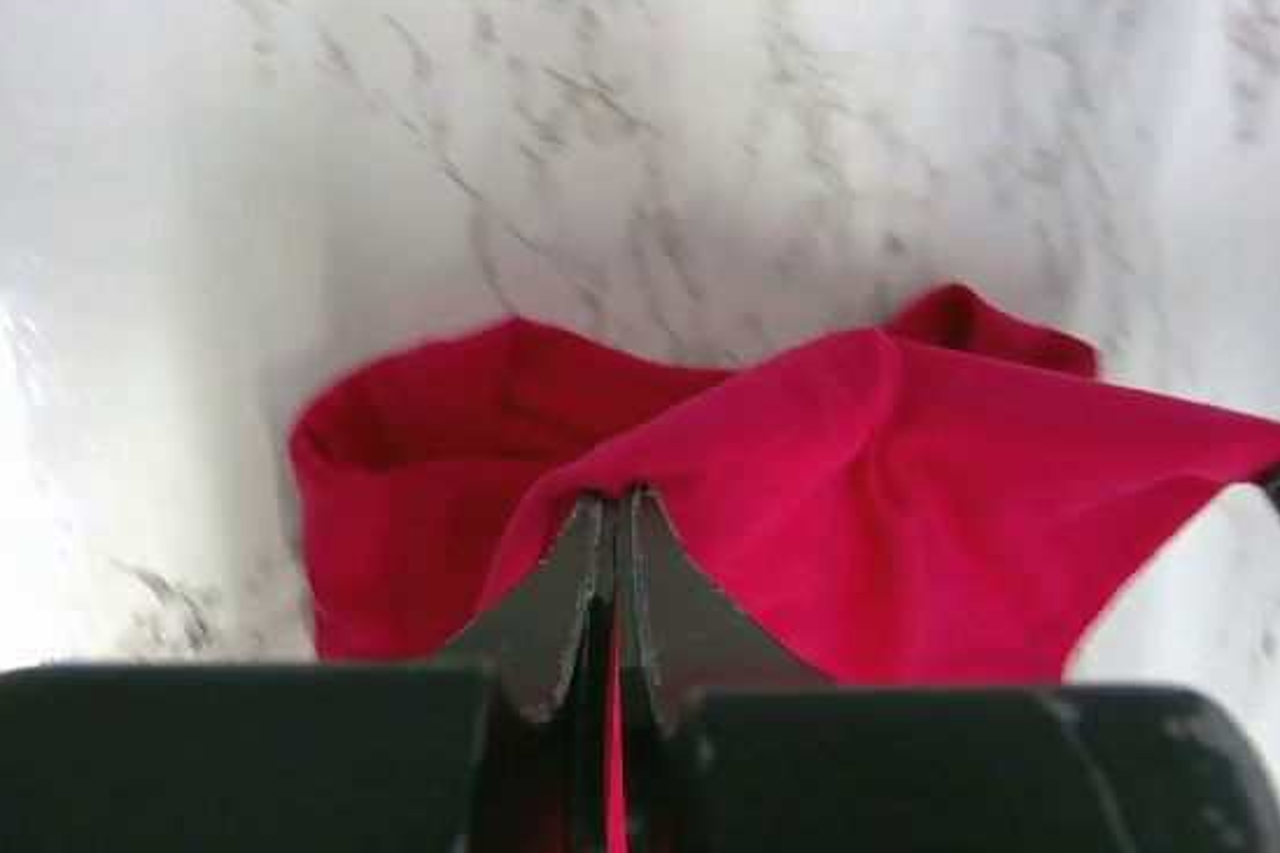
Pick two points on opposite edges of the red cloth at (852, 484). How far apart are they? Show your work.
True size ≈ 21.2 cm
Edges: (299, 484), (1222, 484)
Size in pixels = 1222 − 299 = 923 px
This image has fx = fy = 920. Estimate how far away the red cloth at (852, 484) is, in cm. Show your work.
Distance from the camera = focal length × true size ÷ size in pixels = 920 × 21.2 ÷ 923 = 21.1 cm
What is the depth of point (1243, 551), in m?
0.371
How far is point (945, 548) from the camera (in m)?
0.222
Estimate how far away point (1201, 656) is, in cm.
37.5
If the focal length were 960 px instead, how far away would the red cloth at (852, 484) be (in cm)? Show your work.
Distance from the camera = focal length × true size ÷ size in pixels = 960 × 21.2 ÷ 923 = 22.0 cm
